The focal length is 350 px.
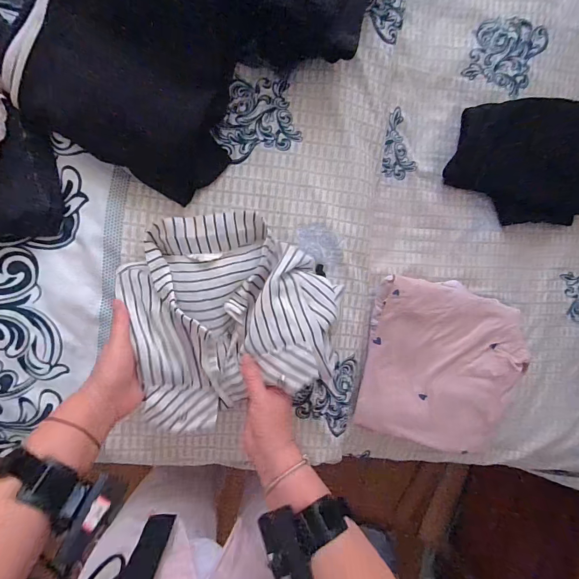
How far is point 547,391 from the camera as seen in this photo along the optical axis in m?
0.660

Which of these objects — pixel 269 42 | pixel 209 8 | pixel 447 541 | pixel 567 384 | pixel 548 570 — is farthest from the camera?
pixel 447 541

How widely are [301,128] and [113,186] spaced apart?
0.921 ft

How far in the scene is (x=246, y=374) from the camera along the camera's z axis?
0.426 meters

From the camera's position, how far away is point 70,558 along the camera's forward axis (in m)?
0.300

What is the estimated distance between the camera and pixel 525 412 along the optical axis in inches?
26.58

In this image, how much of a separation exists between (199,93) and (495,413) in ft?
2.207

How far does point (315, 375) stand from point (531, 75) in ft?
2.105

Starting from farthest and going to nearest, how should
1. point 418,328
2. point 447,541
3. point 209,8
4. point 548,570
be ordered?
point 447,541 → point 548,570 → point 418,328 → point 209,8

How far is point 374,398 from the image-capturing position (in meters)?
0.565

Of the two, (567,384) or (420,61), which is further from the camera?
(567,384)

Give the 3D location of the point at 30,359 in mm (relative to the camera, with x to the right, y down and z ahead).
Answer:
(-345, 93, 459)

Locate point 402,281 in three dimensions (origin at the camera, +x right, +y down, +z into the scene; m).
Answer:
(0.176, -0.013, 0.541)

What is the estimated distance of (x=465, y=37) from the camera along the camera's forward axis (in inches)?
23.07

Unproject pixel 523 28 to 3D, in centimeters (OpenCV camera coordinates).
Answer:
(40.1, -44.7, 59.1)

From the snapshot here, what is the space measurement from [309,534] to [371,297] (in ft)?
1.171

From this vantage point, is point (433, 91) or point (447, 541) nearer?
point (433, 91)

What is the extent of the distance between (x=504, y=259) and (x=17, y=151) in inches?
30.16

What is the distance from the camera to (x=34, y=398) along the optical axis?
0.469 meters

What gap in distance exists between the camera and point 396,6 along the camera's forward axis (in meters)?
0.526

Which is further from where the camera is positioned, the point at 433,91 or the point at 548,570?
the point at 548,570

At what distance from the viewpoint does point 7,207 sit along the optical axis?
42.8 centimetres

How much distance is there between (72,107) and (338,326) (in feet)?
1.538
